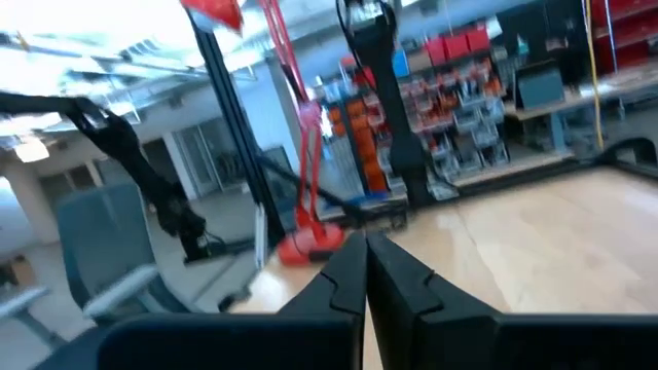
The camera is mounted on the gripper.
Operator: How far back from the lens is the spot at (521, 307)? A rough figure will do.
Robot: 367 mm
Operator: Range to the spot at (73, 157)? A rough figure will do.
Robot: 4354 mm
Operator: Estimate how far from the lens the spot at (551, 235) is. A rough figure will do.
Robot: 489 mm
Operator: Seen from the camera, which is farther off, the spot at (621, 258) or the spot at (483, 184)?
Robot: the spot at (483, 184)
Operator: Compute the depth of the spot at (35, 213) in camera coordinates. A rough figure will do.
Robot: 4396 mm
